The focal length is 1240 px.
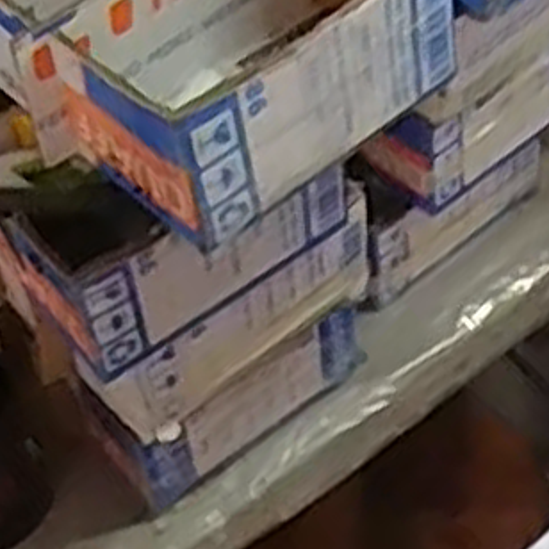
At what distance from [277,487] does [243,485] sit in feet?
0.068

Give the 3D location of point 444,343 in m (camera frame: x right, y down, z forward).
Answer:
(0.107, 0.043, 0.785)

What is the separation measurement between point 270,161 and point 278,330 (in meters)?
0.185

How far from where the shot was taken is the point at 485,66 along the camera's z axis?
670mm

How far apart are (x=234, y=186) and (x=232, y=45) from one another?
119 millimetres

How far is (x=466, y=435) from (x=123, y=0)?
1.012m

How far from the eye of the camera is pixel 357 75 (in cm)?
50.8

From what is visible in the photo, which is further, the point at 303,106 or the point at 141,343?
the point at 141,343

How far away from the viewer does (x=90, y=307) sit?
537 millimetres

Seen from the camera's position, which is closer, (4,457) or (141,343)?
(141,343)

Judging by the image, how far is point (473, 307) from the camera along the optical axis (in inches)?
31.46

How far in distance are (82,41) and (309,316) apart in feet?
0.740

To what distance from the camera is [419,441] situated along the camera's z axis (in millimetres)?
1442

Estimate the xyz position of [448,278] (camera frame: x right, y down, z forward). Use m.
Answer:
(0.115, 0.003, 0.819)

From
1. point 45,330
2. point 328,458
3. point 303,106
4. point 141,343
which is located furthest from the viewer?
point 328,458

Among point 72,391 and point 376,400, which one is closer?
point 72,391

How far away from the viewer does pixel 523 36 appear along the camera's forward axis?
685 mm

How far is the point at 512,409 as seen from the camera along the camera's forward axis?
56.85 inches

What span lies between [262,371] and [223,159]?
0.762ft

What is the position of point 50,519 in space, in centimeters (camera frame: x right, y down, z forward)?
(-12.7, 13.9, 71.3)

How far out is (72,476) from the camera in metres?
0.708

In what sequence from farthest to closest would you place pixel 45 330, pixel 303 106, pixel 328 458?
1. pixel 328 458
2. pixel 45 330
3. pixel 303 106

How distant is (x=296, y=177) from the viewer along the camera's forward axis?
51.6 centimetres
